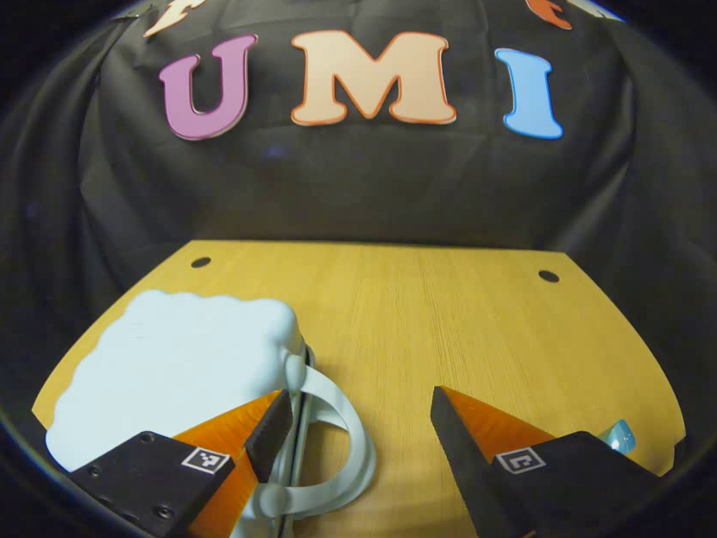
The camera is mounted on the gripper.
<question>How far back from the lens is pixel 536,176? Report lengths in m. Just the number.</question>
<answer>0.539</answer>
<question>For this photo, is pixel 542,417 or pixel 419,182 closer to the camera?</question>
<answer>pixel 542,417</answer>
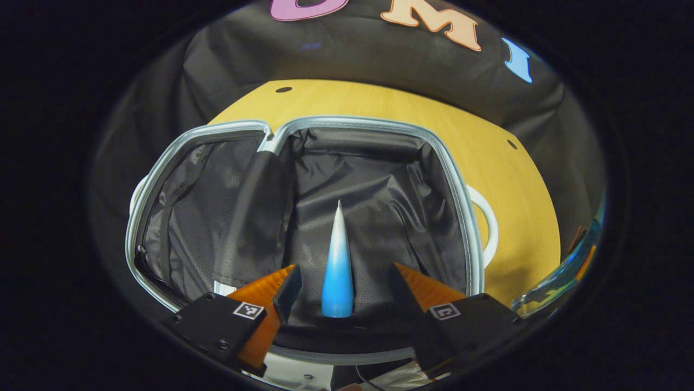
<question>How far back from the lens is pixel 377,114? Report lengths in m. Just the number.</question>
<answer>0.354</answer>
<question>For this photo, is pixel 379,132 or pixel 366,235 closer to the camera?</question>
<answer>pixel 366,235</answer>
